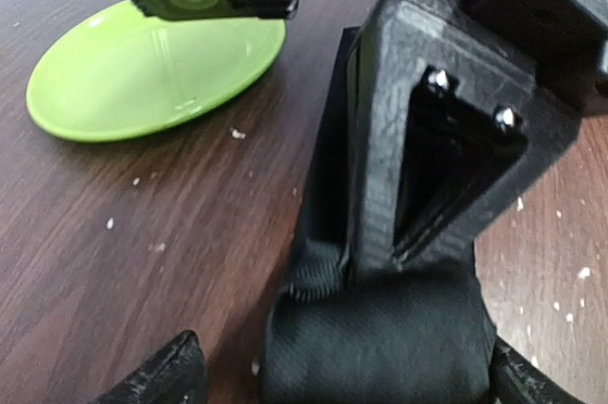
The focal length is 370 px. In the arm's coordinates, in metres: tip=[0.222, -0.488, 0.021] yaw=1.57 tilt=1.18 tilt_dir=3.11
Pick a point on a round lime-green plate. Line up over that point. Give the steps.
Round lime-green plate: pixel (127, 75)
Spot straight below the gripper: (338, 356)
Offset right in the image ≈ -0.120 m
Offset up in the image ≈ 0.135 m
Image right, in the arm's axes = (cos(yaw), sin(yaw)) = (cos(1.57), sin(1.57)) = (0.001, 1.000)
Image up, in the arm's axes = (-sin(yaw), cos(yaw)) = (-1.000, 0.001)
Move = offset right * image right + offset up * image up = -0.120 * (0.001, 1.000) + 0.135 * (-1.000, 0.001) = (-0.135, -0.120) m
New position = tip + move = (0.222, -0.488) + (-0.135, -0.120) = (0.087, -0.608) m
Length of the move = sqrt((-0.135)^2 + (-0.120)^2) = 0.181 m
Lined up before moving (within 0.02 m)? 0.181 >= 0.02, so no
